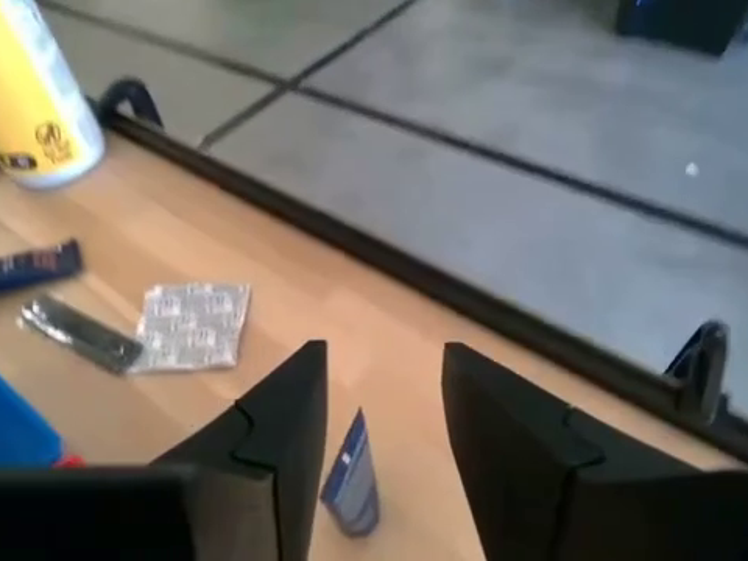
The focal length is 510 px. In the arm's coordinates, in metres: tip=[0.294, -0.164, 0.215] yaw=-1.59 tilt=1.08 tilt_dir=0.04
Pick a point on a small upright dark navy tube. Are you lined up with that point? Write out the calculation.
Small upright dark navy tube: at (351, 471)
Where the gripper would land if lowered straight down: below the image
Gap right in the image ≈ -0.022 m
Gap up in the image ≈ 0.030 m
Image right, in the arm's axes = (cos(yaw), sin(yaw)) = (cos(-1.59), sin(-1.59)) = (-0.019, -1.000)
Image up, in the arm's axes = (-sin(yaw), cos(yaw)) = (1.000, -0.019)
Move = gap right × image right + gap up × image up = -0.022 × (-0.019, -1.000) + 0.030 × (1.000, -0.019) = (0.030, 0.021) m
New position = tip + move = (0.294, -0.164) + (0.030, 0.021) = (0.324, -0.143) m
Distance to move = √(0.030² + 0.021²) = 0.037 m
Lined up (within 0.02 m)? 0.037 ≥ 0.02, so no
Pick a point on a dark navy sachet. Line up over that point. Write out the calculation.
Dark navy sachet: at (11, 268)
Where the gripper would land if lowered straight down: below the image
Gap right in the image ≈ -0.322 m
Gap up in the image ≈ 0.234 m
Image right, in the arm's axes = (cos(yaw), sin(yaw)) = (cos(-1.59), sin(-1.59)) = (-0.019, -1.000)
Image up, in the arm's axes = (-sin(yaw), cos(yaw)) = (1.000, -0.019)
Move = gap right × image right + gap up × image up = -0.322 × (-0.019, -1.000) + 0.234 × (1.000, -0.019) = (0.240, 0.318) m
New position = tip + move = (0.294, -0.164) + (0.240, 0.318) = (0.534, 0.154) m
Distance to move = √(0.240² + 0.318²) = 0.398 m
Already lined up (within 0.02 m)? 0.398 ≥ 0.02, so no
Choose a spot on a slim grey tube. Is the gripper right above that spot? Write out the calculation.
Slim grey tube: at (80, 331)
Where the gripper would land if lowered straight down: below the image
Gap right in the image ≈ -0.248 m
Gap up in the image ≈ 0.177 m
Image right, in the arm's axes = (cos(yaw), sin(yaw)) = (cos(-1.59), sin(-1.59)) = (-0.019, -1.000)
Image up, in the arm's axes = (-sin(yaw), cos(yaw)) = (1.000, -0.019)
Move = gap right × image right + gap up × image up = -0.248 × (-0.019, -1.000) + 0.177 × (1.000, -0.019) = (0.182, 0.245) m
New position = tip + move = (0.294, -0.164) + (0.182, 0.245) = (0.476, 0.081) m
Distance to move = √(0.182² + 0.245²) = 0.305 m
Lined up (within 0.02 m)? 0.305 ≥ 0.02, so no
